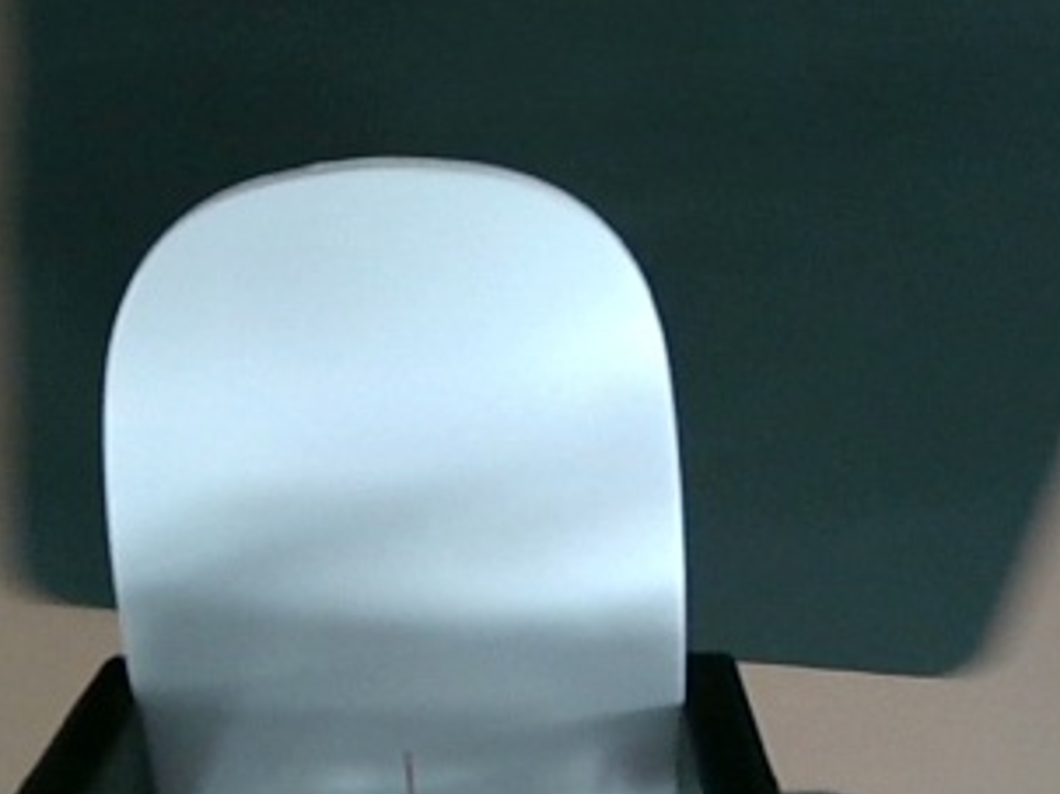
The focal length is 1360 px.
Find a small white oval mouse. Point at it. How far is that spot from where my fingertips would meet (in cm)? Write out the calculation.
Where the fingertips would meet: pixel (422, 716), depth ~ 16.4 cm
Small white oval mouse: pixel (400, 501), depth ~ 13.6 cm
Forward = object depth - fingertip depth = 13.6 - 16.4 = -2.8 cm
Right of the fingertips ~ 0.0 cm
Down from the fingertips ~ -3.2 cm
Straight-line distance = sqrt(forward**2 + right**2 + down**2) = sqrt((-2.8)**2 + 0.0**2 + (-3.2)**2) = 4.3 cm
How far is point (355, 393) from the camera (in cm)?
13.4
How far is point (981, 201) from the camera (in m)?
0.241
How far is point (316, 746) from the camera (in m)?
0.144
